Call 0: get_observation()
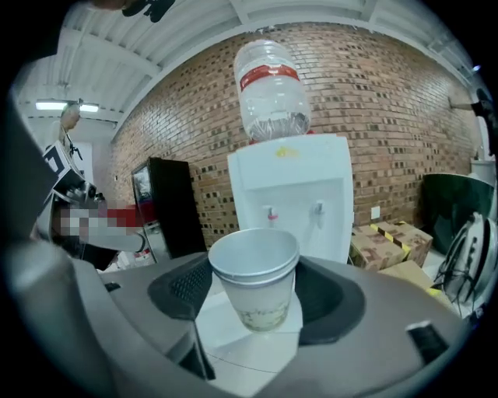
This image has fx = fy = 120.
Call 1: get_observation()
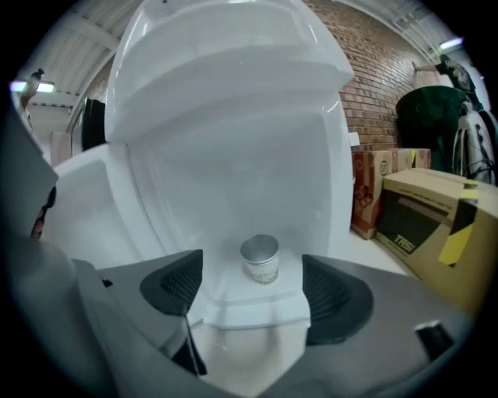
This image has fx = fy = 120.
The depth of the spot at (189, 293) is 6 centimeters.
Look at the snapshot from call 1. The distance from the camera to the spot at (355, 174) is 31 centimeters.
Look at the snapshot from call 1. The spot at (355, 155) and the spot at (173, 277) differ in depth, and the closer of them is the spot at (173, 277).
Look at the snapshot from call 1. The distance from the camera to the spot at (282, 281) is 27 centimeters.
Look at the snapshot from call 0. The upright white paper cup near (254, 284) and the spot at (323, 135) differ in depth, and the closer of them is the upright white paper cup near (254, 284).
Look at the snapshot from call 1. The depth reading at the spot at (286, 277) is 28 centimeters.
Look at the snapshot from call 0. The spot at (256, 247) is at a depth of 11 centimeters.
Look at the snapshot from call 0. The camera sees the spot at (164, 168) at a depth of 75 centimeters.
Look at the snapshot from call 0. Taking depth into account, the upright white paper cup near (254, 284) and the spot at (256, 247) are 4 centimeters apart.
